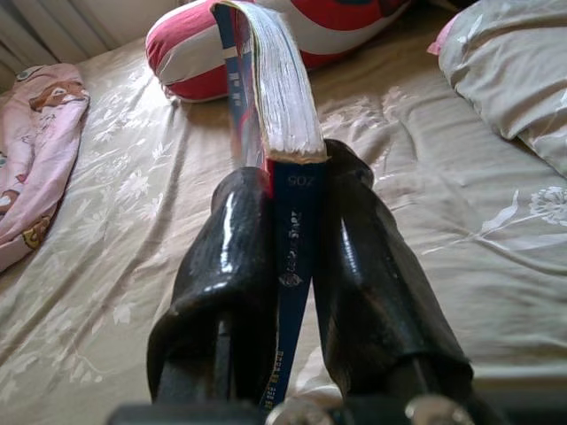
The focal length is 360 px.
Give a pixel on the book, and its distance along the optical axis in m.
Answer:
(265, 97), 0.080 m

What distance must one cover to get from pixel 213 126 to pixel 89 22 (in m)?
0.954

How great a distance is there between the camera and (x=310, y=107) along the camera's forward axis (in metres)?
0.078

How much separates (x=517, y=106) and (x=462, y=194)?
130 millimetres

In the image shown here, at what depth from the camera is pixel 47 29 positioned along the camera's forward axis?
1320 mm

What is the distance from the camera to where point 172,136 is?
79.5 cm

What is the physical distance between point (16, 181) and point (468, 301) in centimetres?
90.8

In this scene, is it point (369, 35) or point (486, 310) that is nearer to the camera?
point (486, 310)

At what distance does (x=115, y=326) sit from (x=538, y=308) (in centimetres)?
51.2

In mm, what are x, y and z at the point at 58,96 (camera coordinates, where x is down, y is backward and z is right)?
(-344, -1053, -656)

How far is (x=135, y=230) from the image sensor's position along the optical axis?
24.45 inches

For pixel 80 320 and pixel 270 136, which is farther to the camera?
pixel 80 320

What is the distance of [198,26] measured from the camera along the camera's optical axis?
2.332ft

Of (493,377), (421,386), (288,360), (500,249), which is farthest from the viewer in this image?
(500,249)

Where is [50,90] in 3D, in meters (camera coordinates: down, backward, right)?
(-0.371, -1.087, -0.699)

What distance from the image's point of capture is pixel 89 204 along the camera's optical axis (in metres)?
0.727

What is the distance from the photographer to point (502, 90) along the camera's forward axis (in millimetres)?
469

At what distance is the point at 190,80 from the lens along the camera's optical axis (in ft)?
2.511
